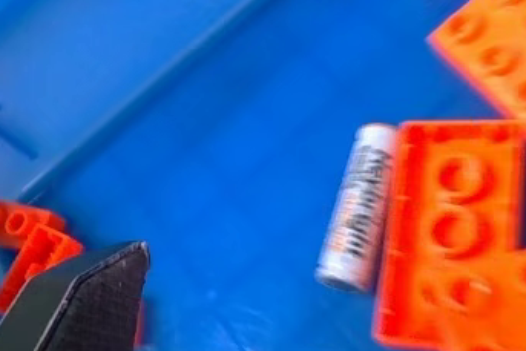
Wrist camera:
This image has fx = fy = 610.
Give an estimate of the overall length of the battery. Measure in cm. Return JSON.
Answer:
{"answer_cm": 4.9}
